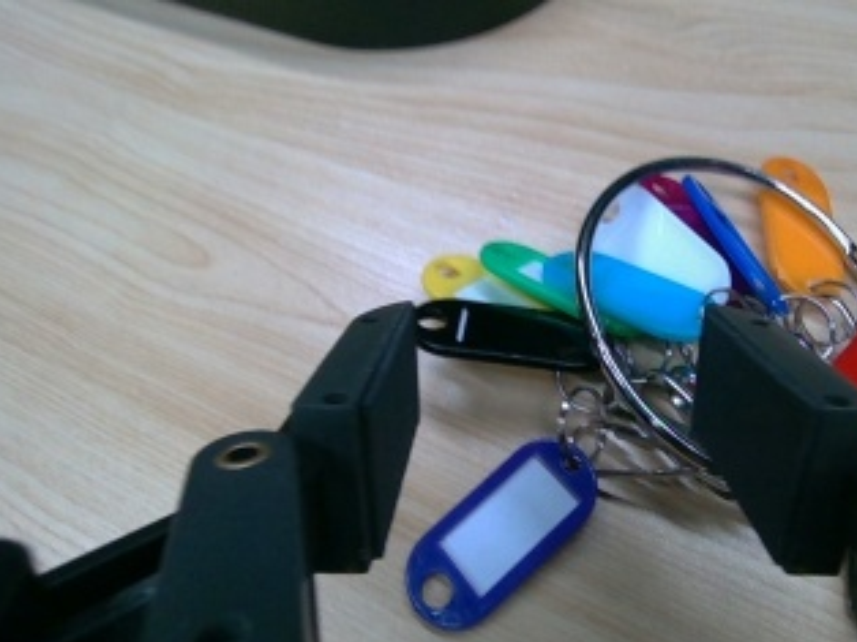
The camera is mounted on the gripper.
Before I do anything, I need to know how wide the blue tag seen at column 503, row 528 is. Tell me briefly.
21 millimetres, roughly.
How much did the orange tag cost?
Can't tell from the photo.
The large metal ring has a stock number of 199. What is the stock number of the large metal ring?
199
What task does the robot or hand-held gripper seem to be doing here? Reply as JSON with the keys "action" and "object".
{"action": "reaching to grasp", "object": "bunch of key tags on a metal ring"}
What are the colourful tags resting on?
The colourful tags are resting on a light surface with a wood-grain pattern.
